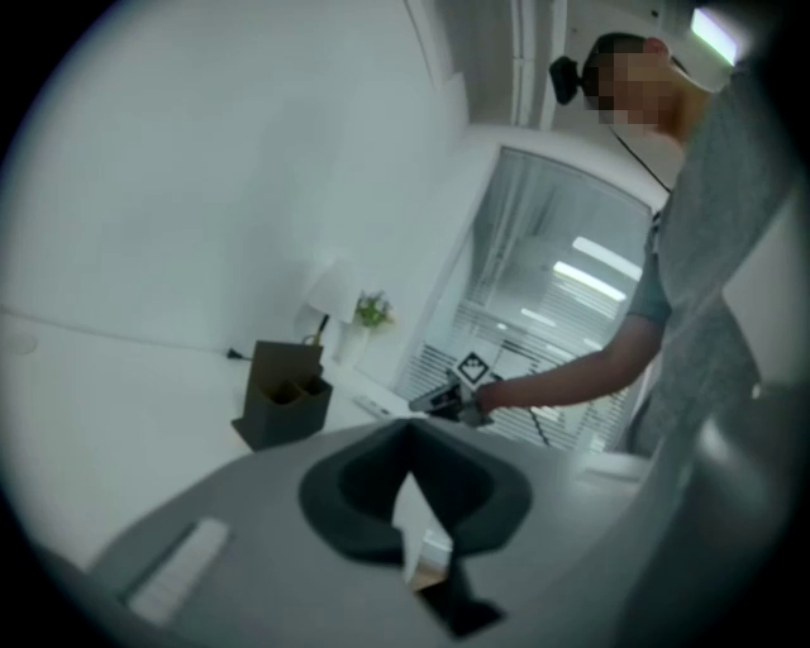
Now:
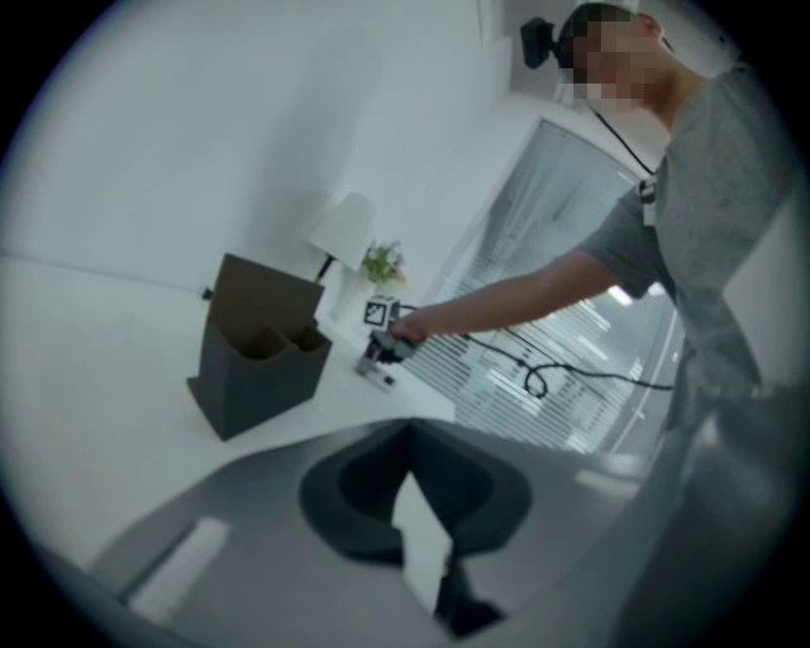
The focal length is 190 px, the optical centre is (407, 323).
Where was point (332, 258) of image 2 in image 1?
[328, 316]
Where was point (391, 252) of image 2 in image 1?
[379, 301]
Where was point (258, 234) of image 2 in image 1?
[267, 303]
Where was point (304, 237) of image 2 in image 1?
[304, 299]
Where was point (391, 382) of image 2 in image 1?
[388, 413]
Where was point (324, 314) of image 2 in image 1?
[328, 358]
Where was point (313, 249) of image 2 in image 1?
[311, 310]
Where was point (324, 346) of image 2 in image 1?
[327, 390]
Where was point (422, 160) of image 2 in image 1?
[396, 213]
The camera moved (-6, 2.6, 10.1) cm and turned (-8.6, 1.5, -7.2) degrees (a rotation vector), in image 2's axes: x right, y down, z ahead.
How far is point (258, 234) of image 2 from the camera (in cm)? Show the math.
Same point in image 1: (267, 303)
Lens distortion: too large to triangulate
Depth by eye: about 34.9 cm
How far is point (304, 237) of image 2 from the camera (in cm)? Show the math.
Same point in image 1: (304, 299)
Lens distortion: too large to triangulate
Depth by eye: about 46.2 cm
